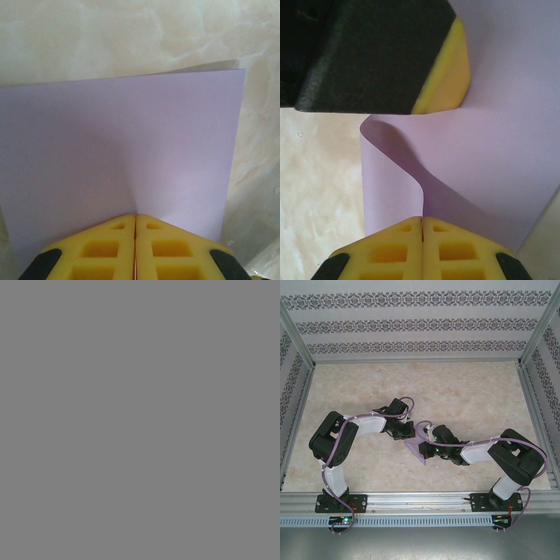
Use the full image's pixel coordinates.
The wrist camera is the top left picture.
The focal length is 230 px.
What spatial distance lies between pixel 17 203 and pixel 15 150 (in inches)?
0.63

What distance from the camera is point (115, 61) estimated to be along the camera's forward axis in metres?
0.070

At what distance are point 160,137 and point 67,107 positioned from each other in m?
0.037

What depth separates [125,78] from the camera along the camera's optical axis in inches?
2.88

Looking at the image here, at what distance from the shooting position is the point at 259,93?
0.116 meters

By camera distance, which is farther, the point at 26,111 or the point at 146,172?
the point at 146,172

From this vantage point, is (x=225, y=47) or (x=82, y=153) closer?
(x=82, y=153)

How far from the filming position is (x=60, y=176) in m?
0.070

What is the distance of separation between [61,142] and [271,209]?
0.163 meters

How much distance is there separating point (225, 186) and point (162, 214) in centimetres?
4.3

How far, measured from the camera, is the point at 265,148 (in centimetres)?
13.6

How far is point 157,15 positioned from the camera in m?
0.073

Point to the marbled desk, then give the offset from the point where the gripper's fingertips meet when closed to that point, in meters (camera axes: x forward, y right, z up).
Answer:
[67,35], offset (-0.033, -0.017, 0.063)

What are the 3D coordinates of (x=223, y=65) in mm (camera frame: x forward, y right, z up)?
(96, 35, 31)

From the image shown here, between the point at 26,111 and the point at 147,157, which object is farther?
the point at 147,157

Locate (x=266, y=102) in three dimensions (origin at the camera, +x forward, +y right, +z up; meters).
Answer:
(0.122, 0.066, 0.020)

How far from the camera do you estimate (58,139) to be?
0.219ft

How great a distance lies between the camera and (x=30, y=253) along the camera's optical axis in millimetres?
72
